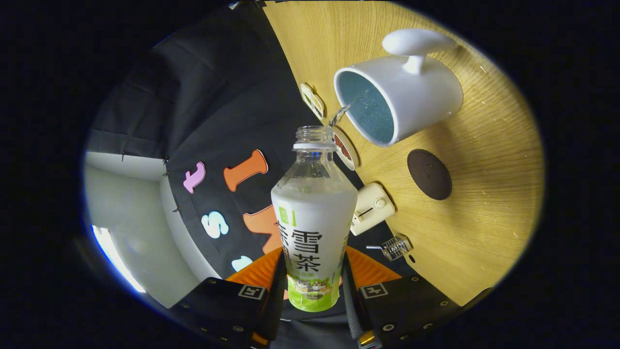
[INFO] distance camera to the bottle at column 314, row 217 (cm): 8.7
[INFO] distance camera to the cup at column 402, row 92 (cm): 6.5
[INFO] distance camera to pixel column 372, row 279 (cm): 8.1
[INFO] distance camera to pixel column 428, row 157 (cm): 17.5
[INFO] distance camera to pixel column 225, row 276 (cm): 90.1
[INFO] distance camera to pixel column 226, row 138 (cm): 86.7
